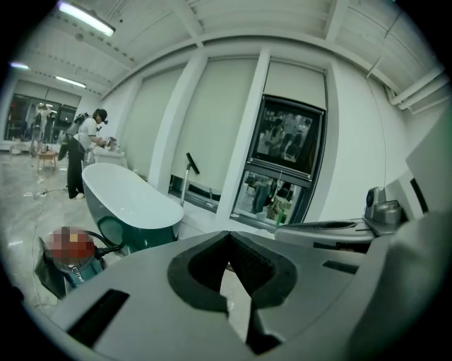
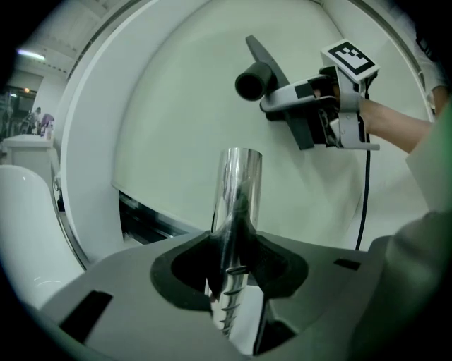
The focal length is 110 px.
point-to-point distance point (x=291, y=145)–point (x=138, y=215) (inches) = 31.5
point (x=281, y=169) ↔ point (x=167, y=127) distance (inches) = 11.3
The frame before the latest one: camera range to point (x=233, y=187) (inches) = 35.3
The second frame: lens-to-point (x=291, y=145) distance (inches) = 7.9
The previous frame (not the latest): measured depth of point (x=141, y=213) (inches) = 40.2
